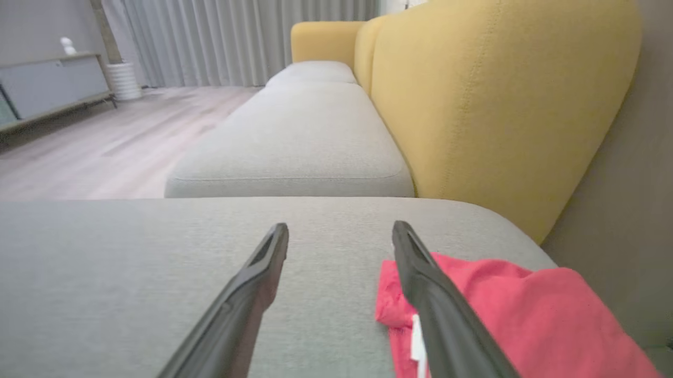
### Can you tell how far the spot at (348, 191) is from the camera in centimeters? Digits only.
54.7

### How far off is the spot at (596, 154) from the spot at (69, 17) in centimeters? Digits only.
379.2

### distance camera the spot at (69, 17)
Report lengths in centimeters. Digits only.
218.7

